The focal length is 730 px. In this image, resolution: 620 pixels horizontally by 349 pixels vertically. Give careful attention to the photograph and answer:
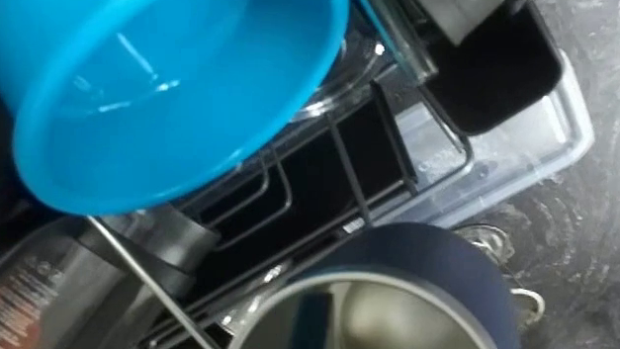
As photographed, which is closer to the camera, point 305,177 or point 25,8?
point 25,8

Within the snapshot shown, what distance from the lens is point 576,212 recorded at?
2.328ft

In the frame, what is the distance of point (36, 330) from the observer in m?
0.35

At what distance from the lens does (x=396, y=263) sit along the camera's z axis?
8.62 inches

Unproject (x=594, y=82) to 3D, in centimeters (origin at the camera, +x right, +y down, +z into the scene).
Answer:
(23.2, -7.6, 57.7)

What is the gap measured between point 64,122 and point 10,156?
0.109 feet

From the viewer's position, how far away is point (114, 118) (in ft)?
0.91

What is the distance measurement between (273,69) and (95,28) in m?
0.10

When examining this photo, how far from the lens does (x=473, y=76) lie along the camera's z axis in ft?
1.08

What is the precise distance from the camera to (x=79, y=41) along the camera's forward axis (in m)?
0.20

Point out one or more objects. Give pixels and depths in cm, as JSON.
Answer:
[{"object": "cup", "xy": [451, 260], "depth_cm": 24.0}]

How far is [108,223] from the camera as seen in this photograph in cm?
35.6

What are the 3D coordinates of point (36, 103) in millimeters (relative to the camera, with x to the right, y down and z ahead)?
(-69, -18, 200)

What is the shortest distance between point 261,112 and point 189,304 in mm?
179

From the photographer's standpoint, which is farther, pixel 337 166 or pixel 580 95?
pixel 580 95

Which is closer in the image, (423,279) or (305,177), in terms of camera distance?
(423,279)

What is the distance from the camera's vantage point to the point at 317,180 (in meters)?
0.41

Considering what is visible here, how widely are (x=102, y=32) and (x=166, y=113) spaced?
0.09 m
